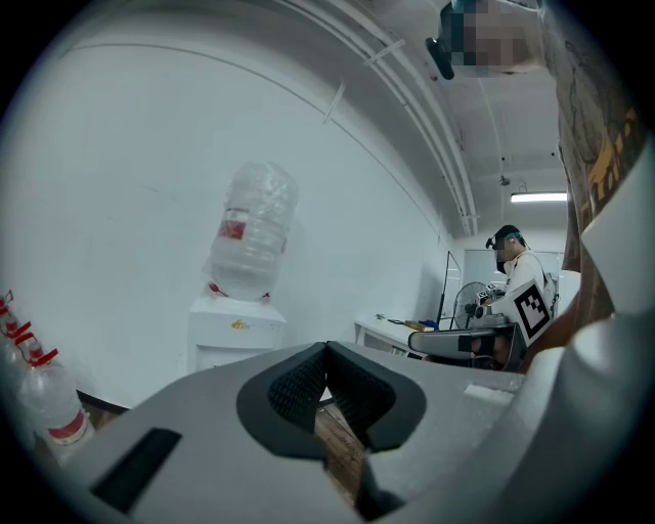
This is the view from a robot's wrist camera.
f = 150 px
depth to point column 349, row 297 (centimetres):
108.3
nearer the camera, point column 288, row 298 or the dispenser:
dispenser
camera depth of point column 445, row 226 (centimetres):
276.0
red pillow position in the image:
not visible
